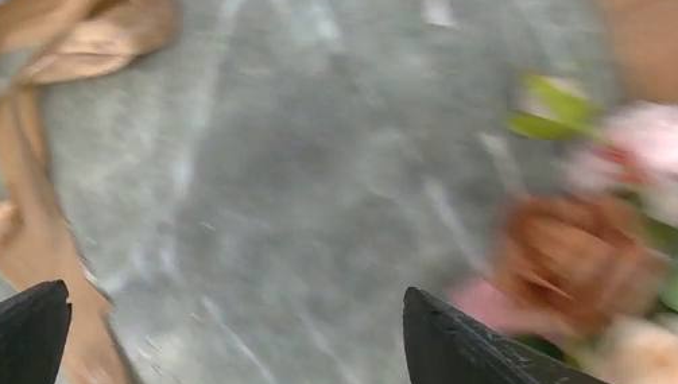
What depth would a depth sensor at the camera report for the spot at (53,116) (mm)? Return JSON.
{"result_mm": 280}
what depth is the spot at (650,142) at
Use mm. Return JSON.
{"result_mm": 266}
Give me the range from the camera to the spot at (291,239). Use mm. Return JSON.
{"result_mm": 296}
